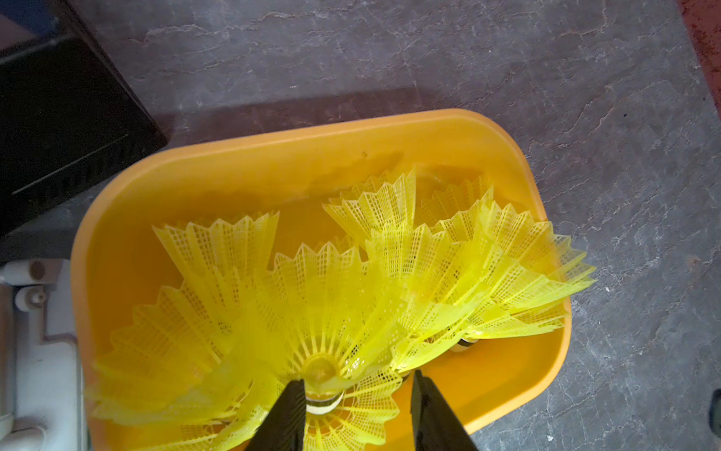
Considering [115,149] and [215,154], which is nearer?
[215,154]

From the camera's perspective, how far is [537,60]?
29.7 cm

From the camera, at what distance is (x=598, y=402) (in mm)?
247

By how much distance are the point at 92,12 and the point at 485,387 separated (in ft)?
1.129

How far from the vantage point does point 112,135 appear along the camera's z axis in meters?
0.154

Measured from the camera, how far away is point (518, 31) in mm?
297

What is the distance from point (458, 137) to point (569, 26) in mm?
259

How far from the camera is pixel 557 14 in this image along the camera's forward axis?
1.040ft

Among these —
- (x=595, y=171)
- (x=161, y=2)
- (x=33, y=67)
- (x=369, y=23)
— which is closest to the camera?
(x=33, y=67)

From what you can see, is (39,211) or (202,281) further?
(39,211)

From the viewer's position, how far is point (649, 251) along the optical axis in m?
0.294

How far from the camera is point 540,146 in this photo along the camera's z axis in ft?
0.915

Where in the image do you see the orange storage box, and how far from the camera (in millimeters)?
(243, 175), 156 millimeters

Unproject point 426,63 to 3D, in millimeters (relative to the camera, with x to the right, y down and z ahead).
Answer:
(60, -137, 259)

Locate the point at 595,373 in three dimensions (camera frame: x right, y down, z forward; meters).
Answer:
(0.211, 0.125, 0.251)

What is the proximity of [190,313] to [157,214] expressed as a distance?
5.0 centimetres

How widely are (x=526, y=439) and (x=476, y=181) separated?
197 mm

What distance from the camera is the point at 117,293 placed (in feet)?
0.405
